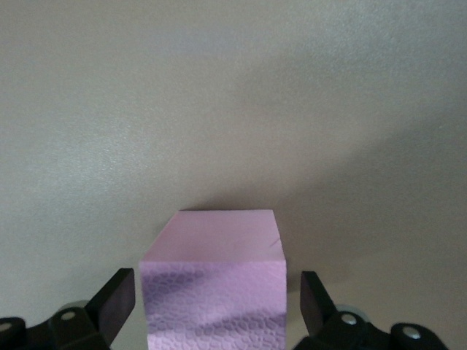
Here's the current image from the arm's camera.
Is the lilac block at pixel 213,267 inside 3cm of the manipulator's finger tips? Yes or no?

No

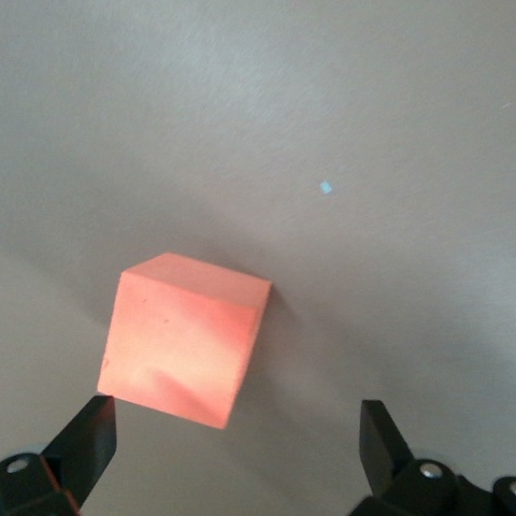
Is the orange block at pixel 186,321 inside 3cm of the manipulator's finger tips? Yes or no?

No

